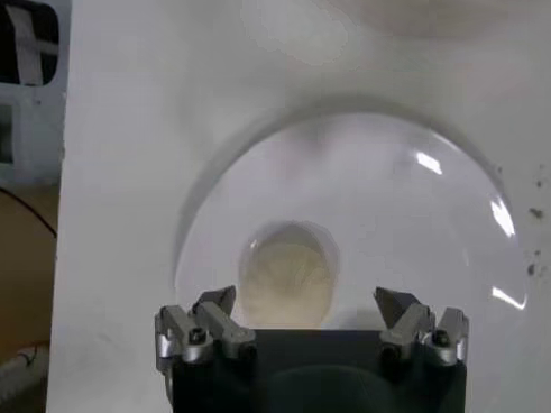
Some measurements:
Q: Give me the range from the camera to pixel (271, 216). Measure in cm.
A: Roughly 32.4 cm from the viewpoint.
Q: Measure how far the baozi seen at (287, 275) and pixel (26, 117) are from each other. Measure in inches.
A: 31.1 in
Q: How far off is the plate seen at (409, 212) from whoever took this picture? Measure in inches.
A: About 13.2 in from the camera.
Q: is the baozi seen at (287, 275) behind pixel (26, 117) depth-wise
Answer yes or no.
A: No.
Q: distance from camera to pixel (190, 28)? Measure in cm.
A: About 32.4 cm.
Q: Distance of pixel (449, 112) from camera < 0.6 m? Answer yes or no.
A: Yes.
